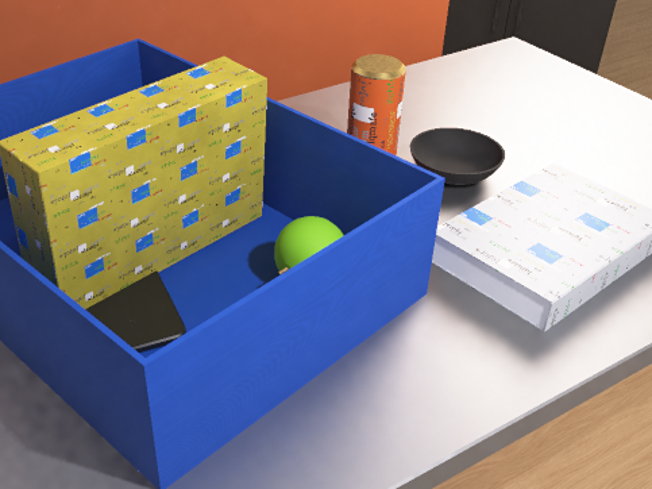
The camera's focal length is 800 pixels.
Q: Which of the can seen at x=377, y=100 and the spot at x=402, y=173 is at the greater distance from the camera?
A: can seen at x=377, y=100
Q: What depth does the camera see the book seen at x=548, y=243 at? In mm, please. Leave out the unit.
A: 730
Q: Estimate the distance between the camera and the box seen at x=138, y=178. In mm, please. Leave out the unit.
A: 638
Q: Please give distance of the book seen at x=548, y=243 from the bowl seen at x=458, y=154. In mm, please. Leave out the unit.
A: 211
